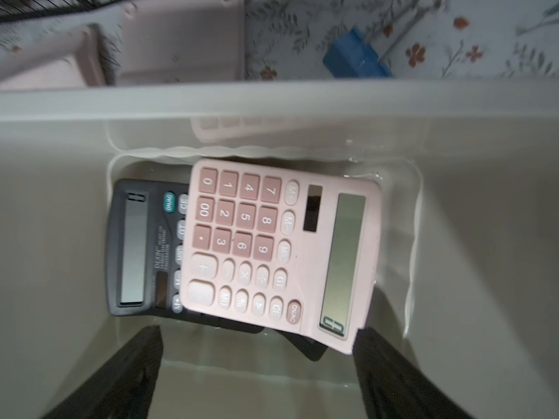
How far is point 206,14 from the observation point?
0.667 feet

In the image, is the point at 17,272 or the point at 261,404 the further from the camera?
the point at 261,404

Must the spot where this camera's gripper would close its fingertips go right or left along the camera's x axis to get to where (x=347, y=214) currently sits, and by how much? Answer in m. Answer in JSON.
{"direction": "right", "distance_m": 0.052}

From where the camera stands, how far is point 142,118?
9.0 centimetres

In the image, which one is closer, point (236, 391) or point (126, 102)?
point (126, 102)

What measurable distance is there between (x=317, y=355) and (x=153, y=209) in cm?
18.4

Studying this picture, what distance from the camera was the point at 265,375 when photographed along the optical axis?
21.7 centimetres

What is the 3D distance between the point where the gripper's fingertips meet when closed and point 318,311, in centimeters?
8.5

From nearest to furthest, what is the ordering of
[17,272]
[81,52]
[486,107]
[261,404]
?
[486,107], [17,272], [261,404], [81,52]

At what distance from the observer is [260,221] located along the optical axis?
177 millimetres

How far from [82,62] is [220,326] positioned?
28.1 cm

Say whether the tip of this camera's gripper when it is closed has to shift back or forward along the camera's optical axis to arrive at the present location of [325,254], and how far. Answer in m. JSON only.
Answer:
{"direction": "forward", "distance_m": 0.071}

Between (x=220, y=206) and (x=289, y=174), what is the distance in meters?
0.058

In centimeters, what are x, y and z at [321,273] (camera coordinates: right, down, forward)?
(2.8, 4.2, 16.9)

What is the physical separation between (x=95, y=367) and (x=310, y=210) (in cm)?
22.5

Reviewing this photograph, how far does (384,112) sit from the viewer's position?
0.280 ft

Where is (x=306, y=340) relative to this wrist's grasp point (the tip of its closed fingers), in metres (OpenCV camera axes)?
(0.030, 0.056, 0.110)

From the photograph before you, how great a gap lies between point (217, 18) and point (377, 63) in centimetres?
14.4

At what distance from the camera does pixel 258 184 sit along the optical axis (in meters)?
0.175

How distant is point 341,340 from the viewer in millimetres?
166

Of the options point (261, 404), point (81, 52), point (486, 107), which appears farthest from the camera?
point (81, 52)

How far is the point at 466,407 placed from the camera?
15.2 centimetres

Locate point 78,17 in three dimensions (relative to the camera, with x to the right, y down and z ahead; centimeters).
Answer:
(-20.6, -18.3, 21.9)

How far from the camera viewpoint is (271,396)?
20.1cm

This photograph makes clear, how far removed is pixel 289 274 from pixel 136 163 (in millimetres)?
176

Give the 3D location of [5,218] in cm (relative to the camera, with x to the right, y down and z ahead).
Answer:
(-16.1, 0.5, 12.3)

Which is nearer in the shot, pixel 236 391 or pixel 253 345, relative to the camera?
pixel 236 391
